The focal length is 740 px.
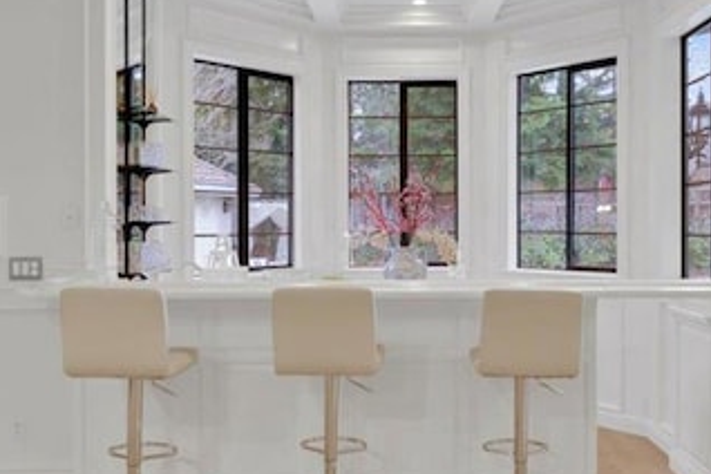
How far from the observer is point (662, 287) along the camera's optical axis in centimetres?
327

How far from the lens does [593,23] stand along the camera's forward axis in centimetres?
508

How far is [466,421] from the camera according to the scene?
3.49 m

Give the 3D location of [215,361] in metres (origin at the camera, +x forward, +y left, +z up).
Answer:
(3.53, 0.65, -0.58)

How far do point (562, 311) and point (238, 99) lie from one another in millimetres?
3403

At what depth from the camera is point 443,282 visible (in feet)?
11.5

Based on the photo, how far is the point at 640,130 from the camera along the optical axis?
16.0 ft

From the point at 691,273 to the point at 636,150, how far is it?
947mm

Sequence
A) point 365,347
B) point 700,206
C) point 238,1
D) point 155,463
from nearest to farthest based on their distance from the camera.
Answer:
1. point 365,347
2. point 155,463
3. point 700,206
4. point 238,1

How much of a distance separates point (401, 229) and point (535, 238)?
190 cm

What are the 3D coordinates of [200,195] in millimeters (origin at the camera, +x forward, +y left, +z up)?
(5311, 1087, 294)

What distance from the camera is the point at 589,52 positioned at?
513 cm

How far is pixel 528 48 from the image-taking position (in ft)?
18.1

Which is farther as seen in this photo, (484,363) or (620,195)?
(620,195)

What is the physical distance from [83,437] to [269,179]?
2633 mm

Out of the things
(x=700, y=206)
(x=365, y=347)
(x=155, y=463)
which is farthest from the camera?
(x=700, y=206)

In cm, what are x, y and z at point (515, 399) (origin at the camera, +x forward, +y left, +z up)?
(310, -68, -69)

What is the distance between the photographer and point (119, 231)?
13.9 ft

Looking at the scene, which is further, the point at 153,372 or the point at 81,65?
the point at 81,65

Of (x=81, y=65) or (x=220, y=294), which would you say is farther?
(x=81, y=65)

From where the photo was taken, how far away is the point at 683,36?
457 cm

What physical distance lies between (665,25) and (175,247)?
11.5 ft

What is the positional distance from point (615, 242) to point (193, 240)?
2.94 metres
